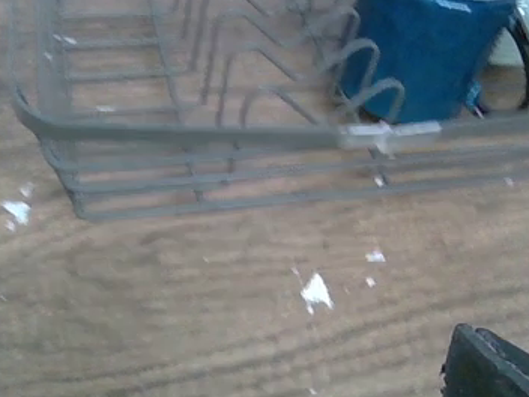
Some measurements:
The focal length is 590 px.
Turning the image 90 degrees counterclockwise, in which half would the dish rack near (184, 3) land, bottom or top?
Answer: bottom
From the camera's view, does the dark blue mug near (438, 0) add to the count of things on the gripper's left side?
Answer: no
